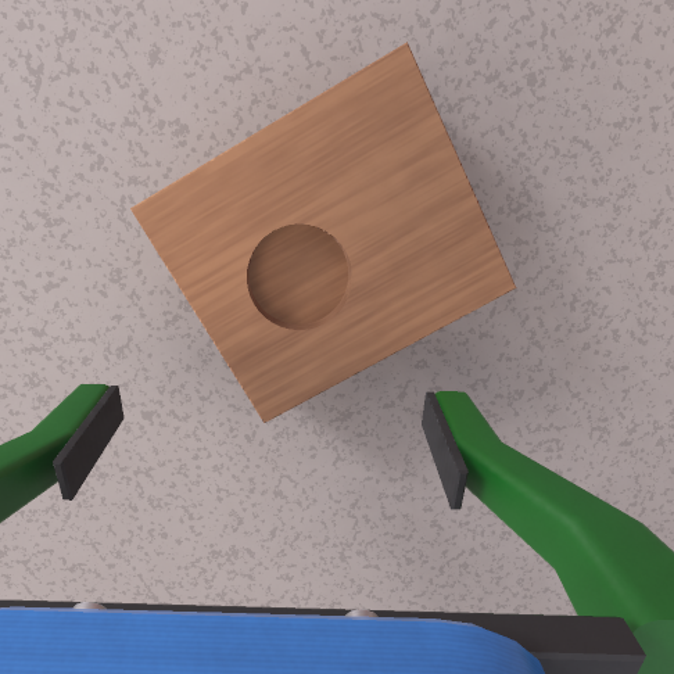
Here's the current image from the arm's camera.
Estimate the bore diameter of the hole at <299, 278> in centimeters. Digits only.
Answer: 3.2
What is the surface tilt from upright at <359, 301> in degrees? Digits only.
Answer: 90
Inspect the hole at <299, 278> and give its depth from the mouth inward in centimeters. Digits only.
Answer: 0.9
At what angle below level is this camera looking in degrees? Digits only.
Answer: 76
